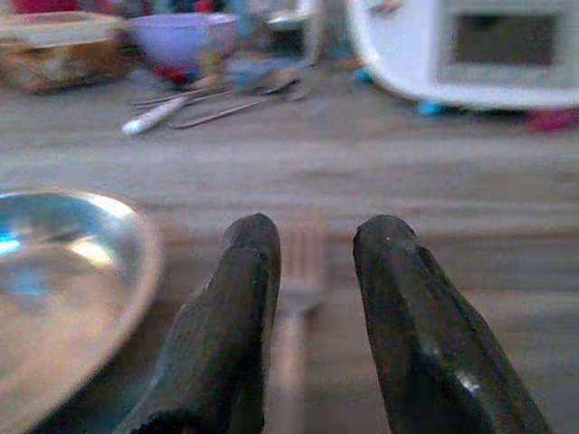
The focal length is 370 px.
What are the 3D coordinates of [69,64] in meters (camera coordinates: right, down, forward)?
(-0.259, -0.169, 0.418)

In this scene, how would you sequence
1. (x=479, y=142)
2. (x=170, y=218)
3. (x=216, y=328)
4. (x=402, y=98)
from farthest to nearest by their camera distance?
1. (x=402, y=98)
2. (x=479, y=142)
3. (x=170, y=218)
4. (x=216, y=328)

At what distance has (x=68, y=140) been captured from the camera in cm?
30.6

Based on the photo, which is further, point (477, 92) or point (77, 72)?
point (77, 72)

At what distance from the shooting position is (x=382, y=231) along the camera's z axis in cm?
9.0

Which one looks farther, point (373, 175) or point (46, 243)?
point (373, 175)

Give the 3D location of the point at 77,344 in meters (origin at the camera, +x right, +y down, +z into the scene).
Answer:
(-0.078, 0.048, 0.130)

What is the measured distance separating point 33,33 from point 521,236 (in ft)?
1.554

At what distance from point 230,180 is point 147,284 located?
122mm

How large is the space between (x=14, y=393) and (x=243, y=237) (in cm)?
9.8

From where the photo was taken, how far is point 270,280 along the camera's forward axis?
7.5 centimetres

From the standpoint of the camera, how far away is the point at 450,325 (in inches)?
2.41

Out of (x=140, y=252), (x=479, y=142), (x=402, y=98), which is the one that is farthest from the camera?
(x=402, y=98)

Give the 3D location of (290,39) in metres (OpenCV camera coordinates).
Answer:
(-0.002, -0.237, 0.502)

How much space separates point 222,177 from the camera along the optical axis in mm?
246

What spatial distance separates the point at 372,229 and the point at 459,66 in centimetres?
30.1

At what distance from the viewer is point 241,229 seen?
0.090 meters

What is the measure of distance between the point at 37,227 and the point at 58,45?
12.57 inches

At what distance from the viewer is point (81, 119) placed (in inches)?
13.77

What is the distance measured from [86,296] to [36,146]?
0.694 feet

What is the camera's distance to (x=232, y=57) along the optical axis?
475mm

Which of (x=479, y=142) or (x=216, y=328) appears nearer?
(x=216, y=328)

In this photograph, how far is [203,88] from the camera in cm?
41.6
